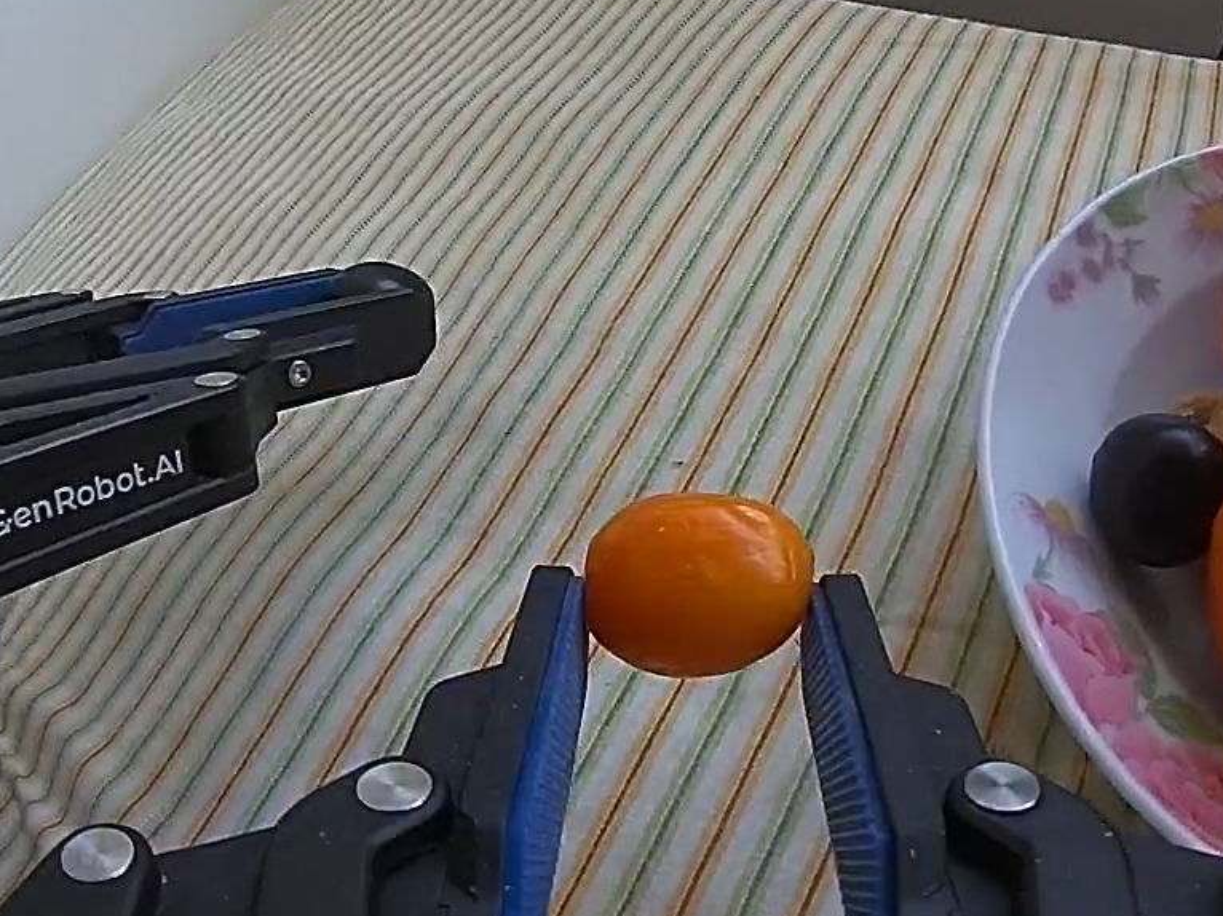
Width of the glossy oval kumquat located at x=698, y=586 please. In centimetres, please. Return JSON.

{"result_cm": 2.7}

The glossy oval kumquat located at x=698, y=586 and the floral bowl located at x=1062, y=288: which is further from the camera? Return JSON.

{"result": "floral bowl"}

